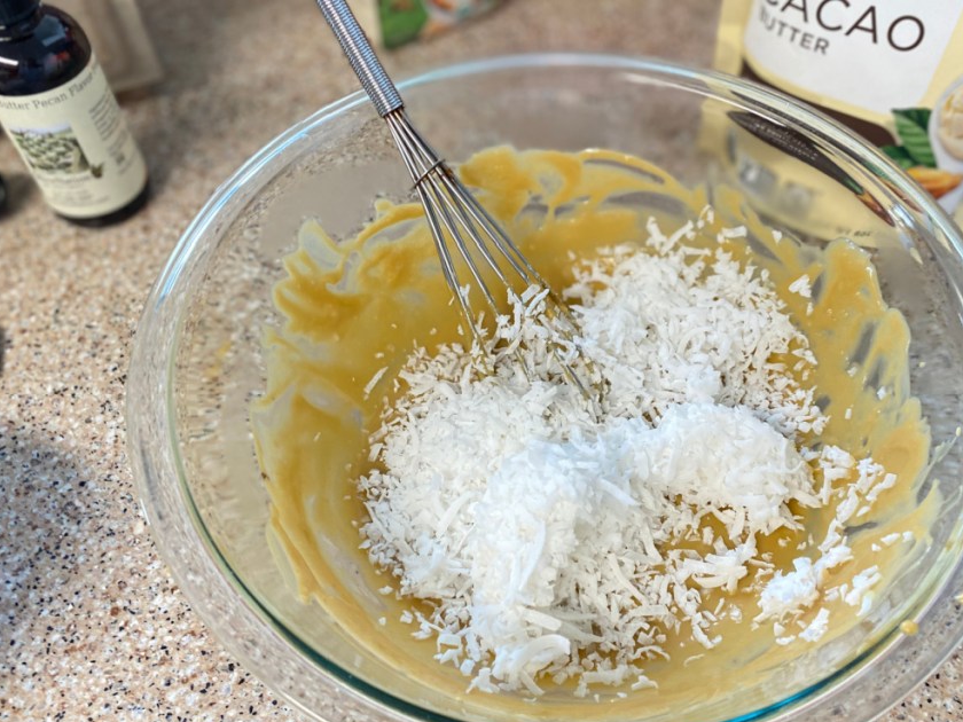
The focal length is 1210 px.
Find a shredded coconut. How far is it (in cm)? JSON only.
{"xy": [613, 478], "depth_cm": 31.6}
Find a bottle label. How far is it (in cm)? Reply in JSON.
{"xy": [76, 144], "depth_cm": 34.9}
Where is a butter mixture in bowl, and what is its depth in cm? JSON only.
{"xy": [573, 491], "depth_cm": 30.4}
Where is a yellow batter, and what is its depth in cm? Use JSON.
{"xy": [414, 307], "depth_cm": 35.7}
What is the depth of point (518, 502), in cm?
30.6
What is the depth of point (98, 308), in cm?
36.7
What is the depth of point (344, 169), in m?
0.355
